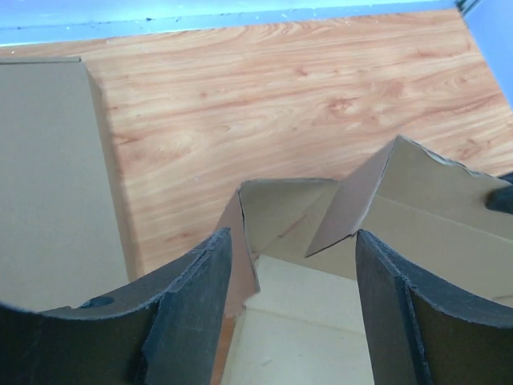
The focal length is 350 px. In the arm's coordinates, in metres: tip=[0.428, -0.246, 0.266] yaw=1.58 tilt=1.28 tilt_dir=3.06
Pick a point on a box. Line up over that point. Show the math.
Box: at (41, 242)
Where the gripper would land: (221, 292)
Offset right in the image ≈ -0.156 m
Offset up in the image ≈ 0.026 m
Image right, in the arm's axes = (cos(yaw), sin(yaw)) = (cos(1.58), sin(1.58)) = (-0.009, 1.000)
Image up, in the arm's axes = (-sin(yaw), cos(yaw)) = (-1.000, -0.009)
Move = offset right * image right + offset up * image up = -0.156 * (-0.009, 1.000) + 0.026 * (-1.000, -0.009) = (-0.025, -0.156) m
Target = tip + move = (0.428, -0.246) + (-0.025, -0.156) = (0.403, -0.402) m
Distance to move = sqrt((-0.025)^2 + (-0.156)^2) = 0.158 m
Already lined up (within 0.02 m)? 0.158 >= 0.02, so no
